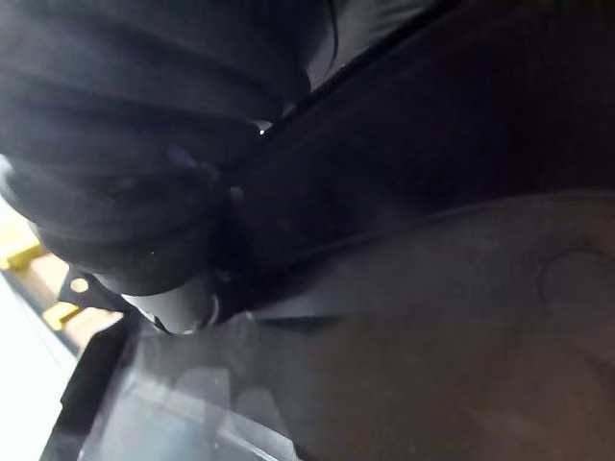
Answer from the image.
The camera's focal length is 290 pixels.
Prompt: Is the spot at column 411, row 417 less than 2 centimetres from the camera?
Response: nope

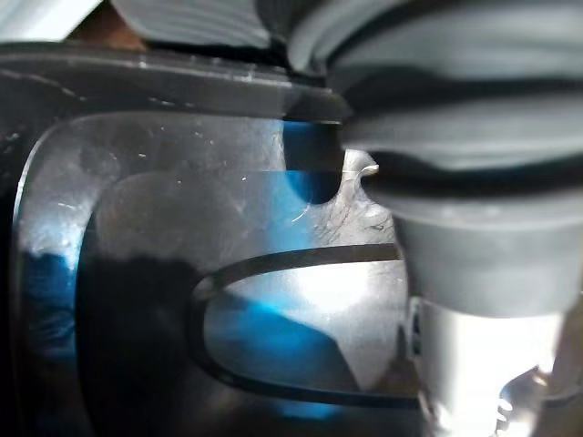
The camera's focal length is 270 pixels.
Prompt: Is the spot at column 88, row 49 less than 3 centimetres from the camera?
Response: nope

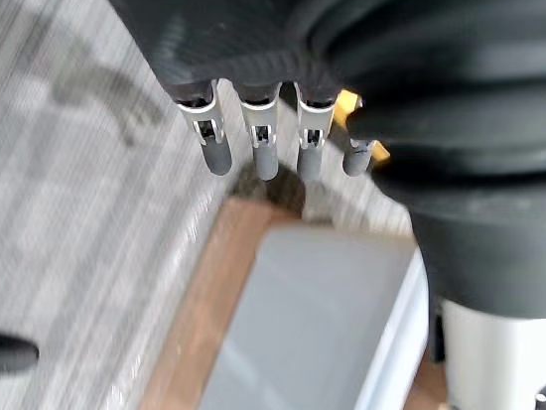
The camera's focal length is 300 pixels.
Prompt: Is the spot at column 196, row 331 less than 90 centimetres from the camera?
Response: yep

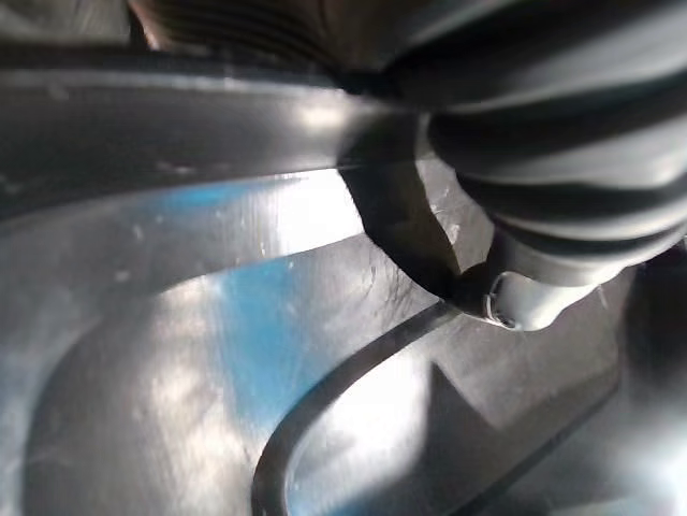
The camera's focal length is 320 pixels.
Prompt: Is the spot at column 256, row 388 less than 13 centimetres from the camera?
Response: yep

